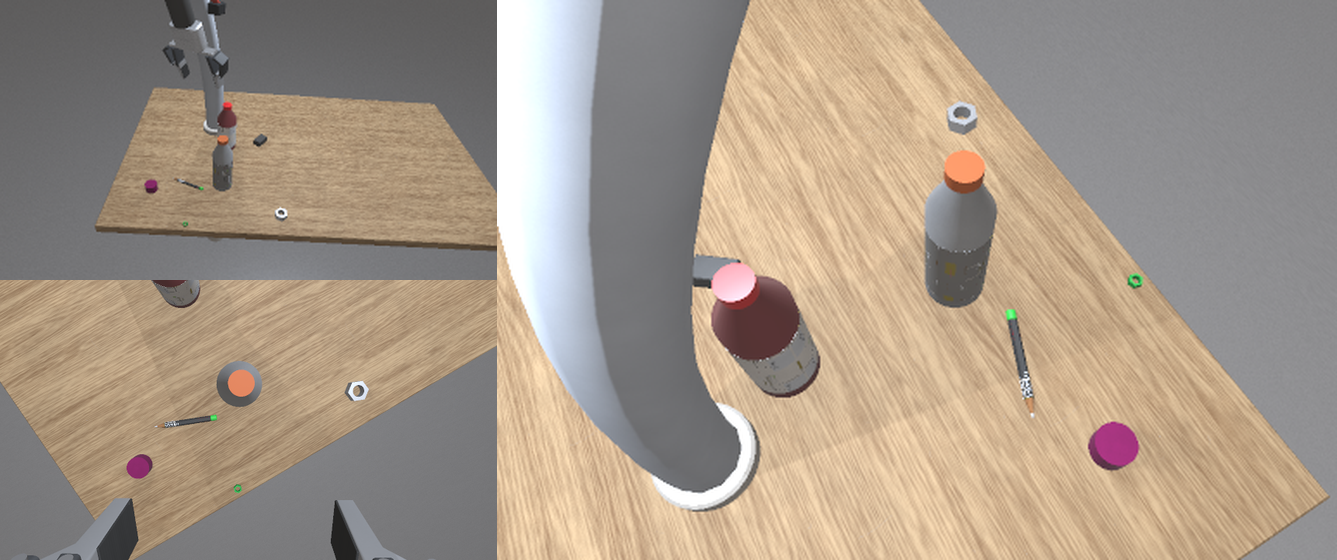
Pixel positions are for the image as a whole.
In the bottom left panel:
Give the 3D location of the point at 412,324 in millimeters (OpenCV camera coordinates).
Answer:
(290, -169, 535)

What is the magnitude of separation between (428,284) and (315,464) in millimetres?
831

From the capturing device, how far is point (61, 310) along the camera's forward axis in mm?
492

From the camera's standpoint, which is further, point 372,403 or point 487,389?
point 487,389

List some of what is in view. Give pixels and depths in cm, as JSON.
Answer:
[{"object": "cylinder", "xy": [139, 466], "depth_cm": 50.2}, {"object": "pencil", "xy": [188, 421], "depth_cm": 51.5}, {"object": "bottle", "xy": [239, 383], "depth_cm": 34.0}, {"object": "nut", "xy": [237, 491], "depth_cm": 53.8}]

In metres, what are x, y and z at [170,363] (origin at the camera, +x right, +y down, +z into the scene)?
(-0.132, -0.095, 0.513)

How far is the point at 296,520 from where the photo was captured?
4.145ft

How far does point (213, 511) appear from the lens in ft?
1.782

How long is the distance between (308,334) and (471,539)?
1.364 m

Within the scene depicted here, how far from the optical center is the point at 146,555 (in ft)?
4.049

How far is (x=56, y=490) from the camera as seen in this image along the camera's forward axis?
1183mm

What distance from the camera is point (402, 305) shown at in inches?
20.87

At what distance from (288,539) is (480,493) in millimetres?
852

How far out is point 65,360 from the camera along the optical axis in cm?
50.0

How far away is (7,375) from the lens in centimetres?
49.6

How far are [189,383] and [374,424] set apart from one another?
0.957 meters

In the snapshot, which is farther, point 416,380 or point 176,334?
point 416,380

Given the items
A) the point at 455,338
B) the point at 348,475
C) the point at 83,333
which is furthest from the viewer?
the point at 348,475
